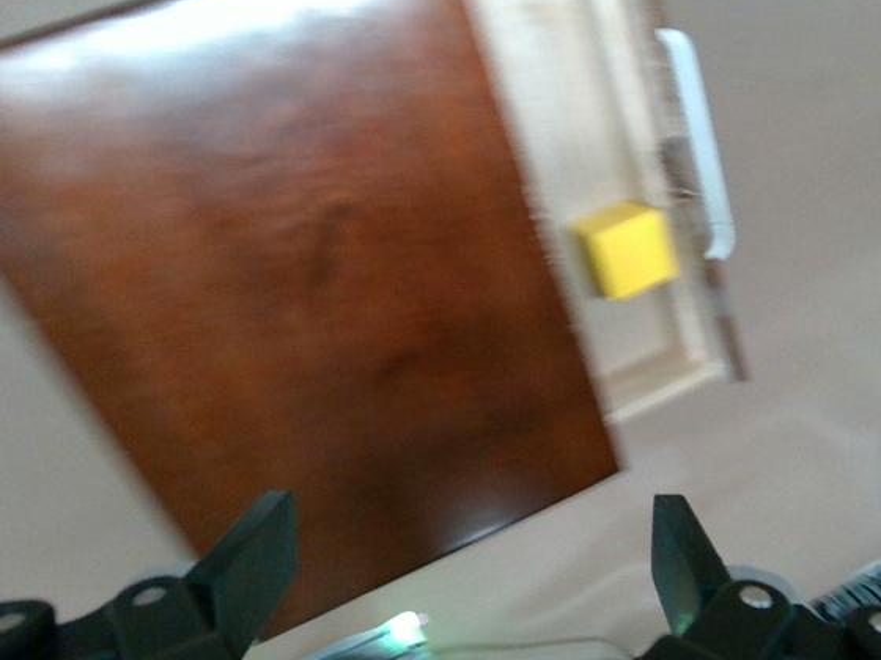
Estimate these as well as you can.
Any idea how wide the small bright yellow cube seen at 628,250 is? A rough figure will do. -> 6 centimetres
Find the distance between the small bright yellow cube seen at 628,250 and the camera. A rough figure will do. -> 41 centimetres
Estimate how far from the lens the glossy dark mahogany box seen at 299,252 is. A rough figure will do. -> 31 centimetres
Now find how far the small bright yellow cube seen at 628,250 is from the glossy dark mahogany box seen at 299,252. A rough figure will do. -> 21 centimetres
